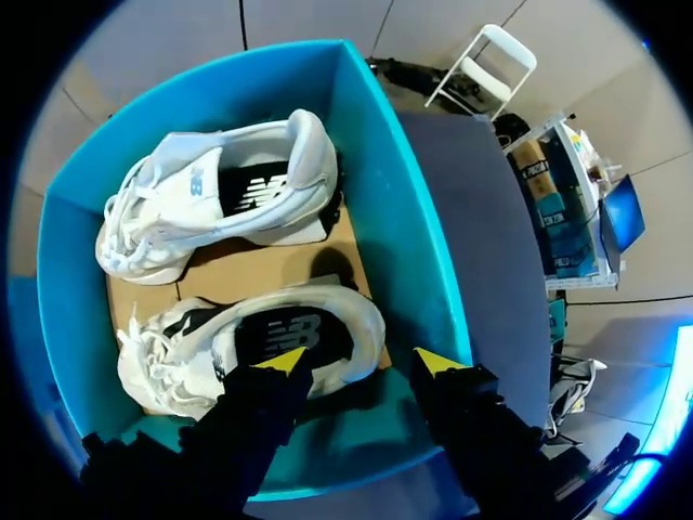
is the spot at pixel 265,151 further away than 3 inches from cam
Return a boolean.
True

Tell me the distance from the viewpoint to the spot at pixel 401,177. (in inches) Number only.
4.7

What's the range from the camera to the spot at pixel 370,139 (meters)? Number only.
0.136

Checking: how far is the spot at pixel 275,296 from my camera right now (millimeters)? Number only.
137

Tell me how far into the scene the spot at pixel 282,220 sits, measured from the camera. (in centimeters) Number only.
14.7

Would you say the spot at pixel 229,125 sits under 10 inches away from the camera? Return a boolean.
True

